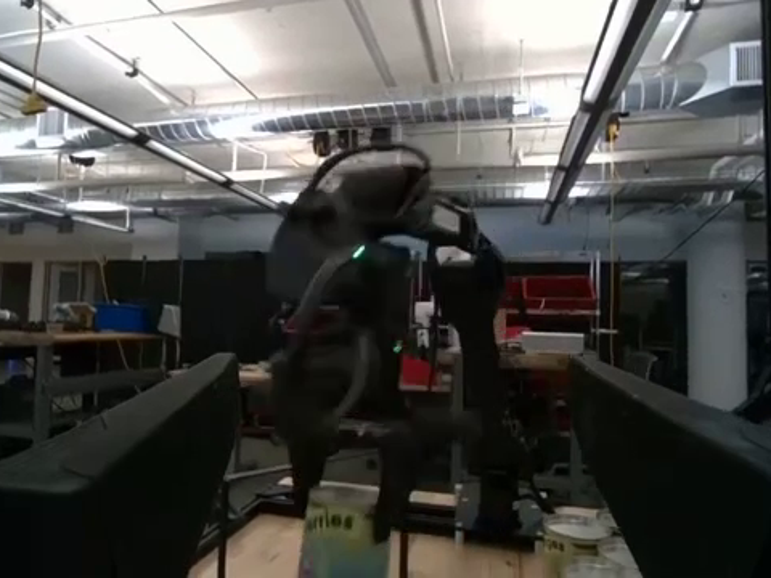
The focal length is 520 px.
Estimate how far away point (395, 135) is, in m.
4.731
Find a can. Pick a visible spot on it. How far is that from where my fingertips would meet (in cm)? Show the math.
Where the fingertips would meet: pixel (416, 384), depth ≈ 11.0 cm
Can: pixel (574, 532), depth ≈ 51.4 cm
Ahead = object depth - fingertip depth = 51.4 - 11.0 = 40.4 cm
Right of the fingertips ≈ 19.5 cm
Down from the fingertips ≈ 21.9 cm
Distance = √(ahead² + right² + down²) = √(40.4² + 19.5² + 21.9²) = 49.9 cm
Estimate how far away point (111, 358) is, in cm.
378.2
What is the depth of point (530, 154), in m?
4.728
